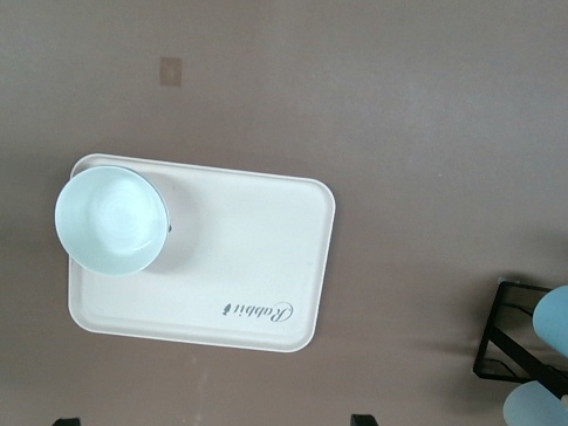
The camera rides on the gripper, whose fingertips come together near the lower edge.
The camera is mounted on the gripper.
**Question:** am i left of the white bowl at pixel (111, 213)
Write 1 for yes and 0 for no.
**Answer:** 0

**Question:** Vertically, in the gripper's view, how far is the white bowl from the jaws' center line, in centimeters? Leave out the unit. Positive means up.
**Answer:** 7.6

**Question:** Tell me the along-axis distance from the gripper's tips to the white bowl. Answer in centimeters. Leave out the unit.
**Answer:** 36.3

